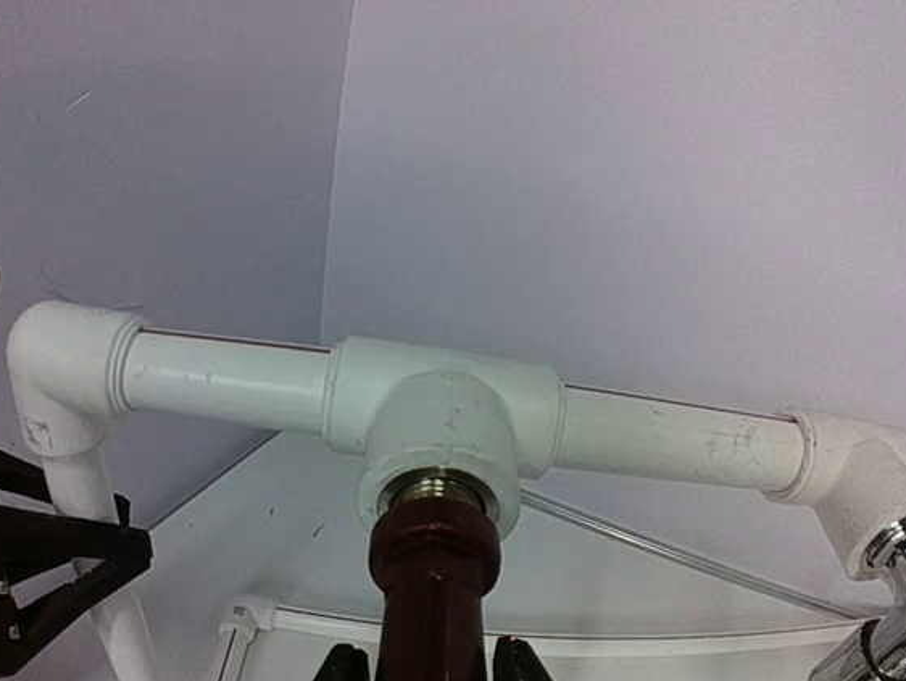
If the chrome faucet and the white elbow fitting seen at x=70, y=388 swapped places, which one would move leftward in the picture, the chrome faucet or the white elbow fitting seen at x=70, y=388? the chrome faucet
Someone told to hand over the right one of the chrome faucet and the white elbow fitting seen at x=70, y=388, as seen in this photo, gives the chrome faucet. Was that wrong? no
